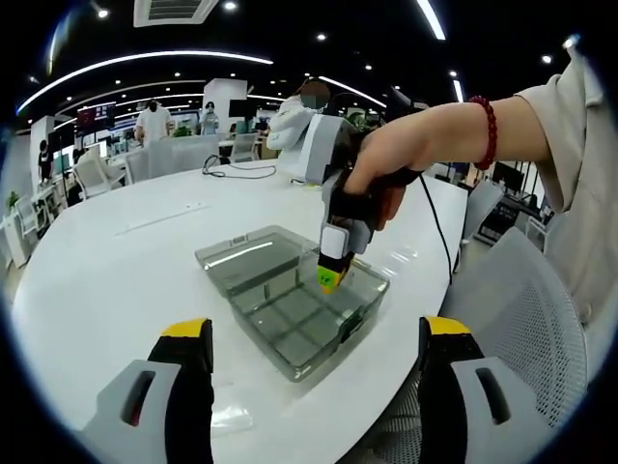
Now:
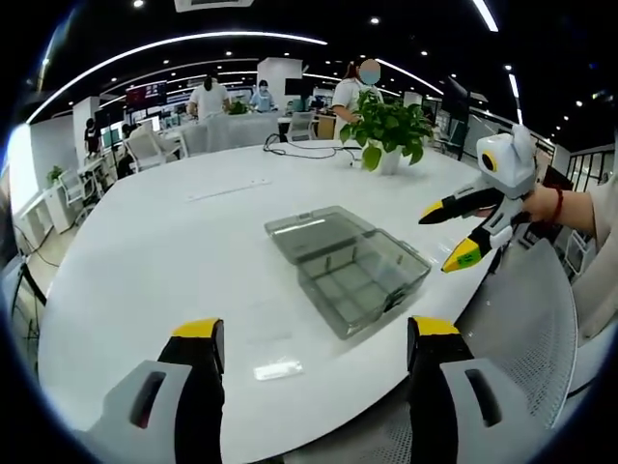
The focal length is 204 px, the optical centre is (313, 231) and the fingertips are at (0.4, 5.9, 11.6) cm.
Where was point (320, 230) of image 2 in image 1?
[257, 254]
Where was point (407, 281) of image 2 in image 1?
[364, 302]
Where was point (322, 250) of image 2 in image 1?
[259, 278]
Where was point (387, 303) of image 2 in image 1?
[343, 332]
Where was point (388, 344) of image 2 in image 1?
[351, 381]
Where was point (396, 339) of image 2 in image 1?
[360, 373]
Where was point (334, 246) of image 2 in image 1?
[274, 271]
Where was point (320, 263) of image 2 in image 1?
[257, 293]
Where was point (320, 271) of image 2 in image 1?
[257, 303]
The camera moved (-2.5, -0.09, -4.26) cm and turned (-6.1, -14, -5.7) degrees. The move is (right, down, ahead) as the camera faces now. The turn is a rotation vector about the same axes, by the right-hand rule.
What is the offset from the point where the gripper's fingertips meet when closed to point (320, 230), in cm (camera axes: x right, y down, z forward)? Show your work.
Match in image 1: (257, 254)
Lens distortion: too large to triangulate
Depth by eye ≈ 35.0 cm
Right of the camera = (x − centre x) × depth ÷ focal length = (320 − 313) × 35.0 ÷ 204 = 1.2 cm
Down from the camera = (y − centre y) × depth ÷ focal length = (230 − 231) × 35.0 ÷ 204 = -0.2 cm
From the fingertips = (right, down, depth) − fingertips = (1.2, -0.2, 35.0) − (0.4, 5.9, 11.6) = (0.8, -6.1, 23.4) cm
Would the fingertips close on that exact spot? no
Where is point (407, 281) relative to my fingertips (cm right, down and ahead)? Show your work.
Match in image 1: (364, 302)
Lens distortion: too large to triangulate
Depth by eye ≈ 23.0 cm
Right of the camera ≈ 11.6 cm
Down from the camera ≈ 6.3 cm
From the fingertips = (right, down, depth) − fingertips = (11.6, 6.3, 23.0) − (0.4, 5.9, 11.6) = (11.2, 0.4, 11.4) cm
Would the fingertips close on that exact spot? no
